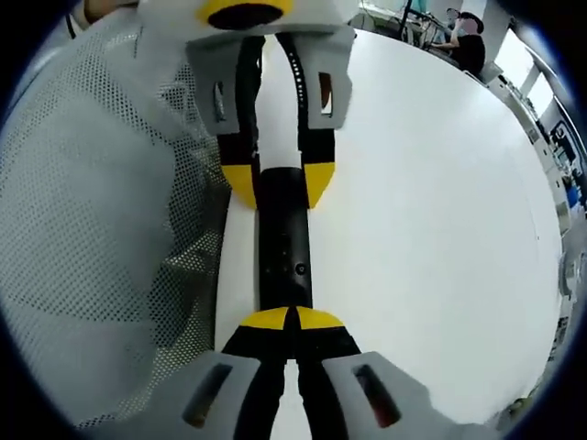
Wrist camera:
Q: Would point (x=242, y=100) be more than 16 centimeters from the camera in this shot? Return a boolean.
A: false
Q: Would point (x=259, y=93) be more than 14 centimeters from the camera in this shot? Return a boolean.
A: true
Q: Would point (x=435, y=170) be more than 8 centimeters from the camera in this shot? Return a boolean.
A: true
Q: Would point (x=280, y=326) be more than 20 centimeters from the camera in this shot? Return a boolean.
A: false
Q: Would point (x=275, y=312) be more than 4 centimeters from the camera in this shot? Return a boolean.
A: true
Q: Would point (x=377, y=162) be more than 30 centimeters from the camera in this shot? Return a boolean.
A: false
